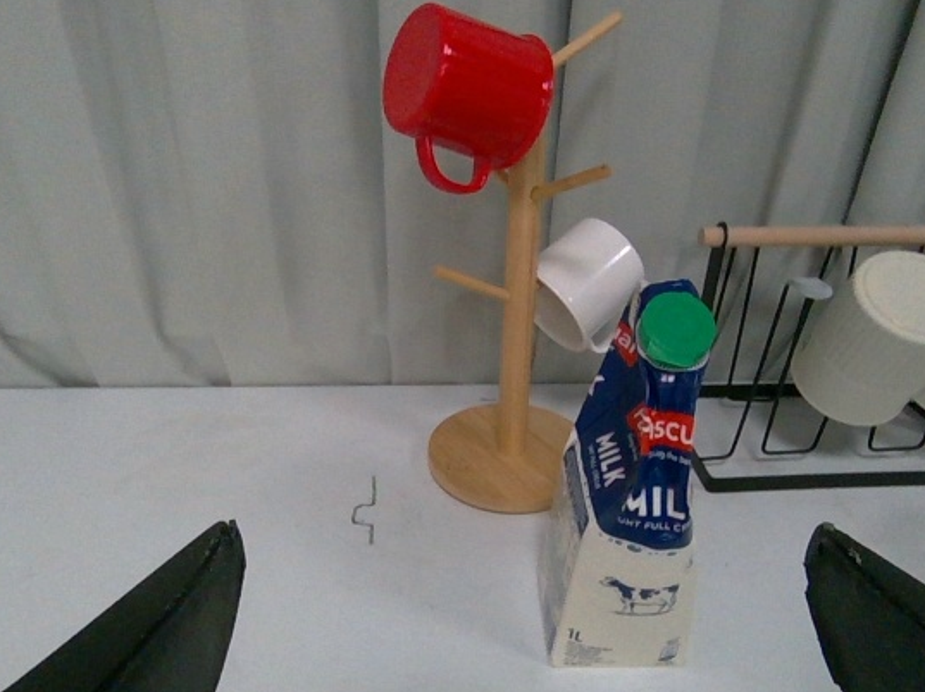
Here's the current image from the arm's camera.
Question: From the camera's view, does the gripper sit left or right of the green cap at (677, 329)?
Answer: Left.

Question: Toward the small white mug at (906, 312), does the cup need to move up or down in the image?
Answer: Down.

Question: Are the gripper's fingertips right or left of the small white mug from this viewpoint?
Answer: Left.

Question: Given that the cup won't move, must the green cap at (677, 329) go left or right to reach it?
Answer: Left.

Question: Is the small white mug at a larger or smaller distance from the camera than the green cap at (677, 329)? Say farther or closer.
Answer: Farther.

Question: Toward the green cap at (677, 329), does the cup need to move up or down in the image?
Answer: Down.

